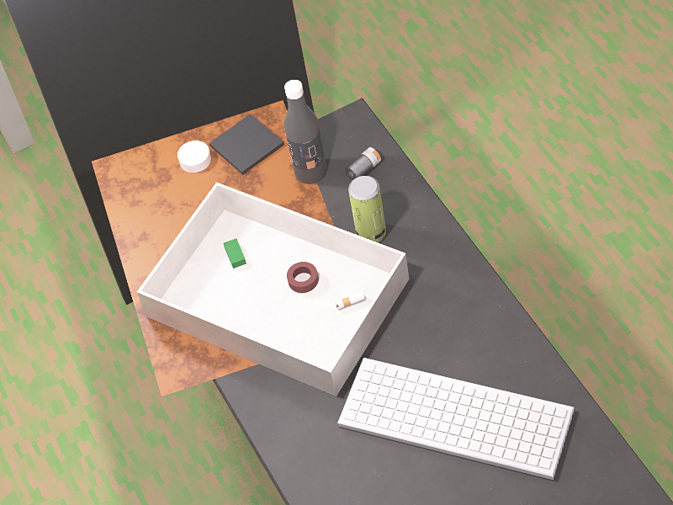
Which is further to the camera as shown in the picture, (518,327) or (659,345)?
(659,345)

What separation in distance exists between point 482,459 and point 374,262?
0.425 m

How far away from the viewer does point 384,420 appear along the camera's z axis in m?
2.579

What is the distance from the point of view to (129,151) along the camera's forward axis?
300.7 centimetres

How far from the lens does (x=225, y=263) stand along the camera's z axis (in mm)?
2822

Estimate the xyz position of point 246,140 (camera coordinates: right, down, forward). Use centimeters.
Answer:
(-16.8, -20.9, 297.8)

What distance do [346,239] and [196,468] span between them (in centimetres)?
82.6

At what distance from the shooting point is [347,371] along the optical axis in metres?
2.641

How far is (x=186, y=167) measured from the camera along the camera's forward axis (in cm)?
294.9

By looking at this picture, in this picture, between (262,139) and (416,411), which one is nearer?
(416,411)

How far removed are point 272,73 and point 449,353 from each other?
917mm

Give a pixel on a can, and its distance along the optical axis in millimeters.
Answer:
(368, 208), 2726 millimeters

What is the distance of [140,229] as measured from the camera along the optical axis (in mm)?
2894

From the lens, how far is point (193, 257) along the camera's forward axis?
2838 mm

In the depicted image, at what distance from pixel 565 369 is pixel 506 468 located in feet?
0.680

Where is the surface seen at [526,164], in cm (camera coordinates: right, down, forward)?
(44.2, -20.5, 373.2)

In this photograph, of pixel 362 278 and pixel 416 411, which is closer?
pixel 416 411

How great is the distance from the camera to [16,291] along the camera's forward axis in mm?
3687
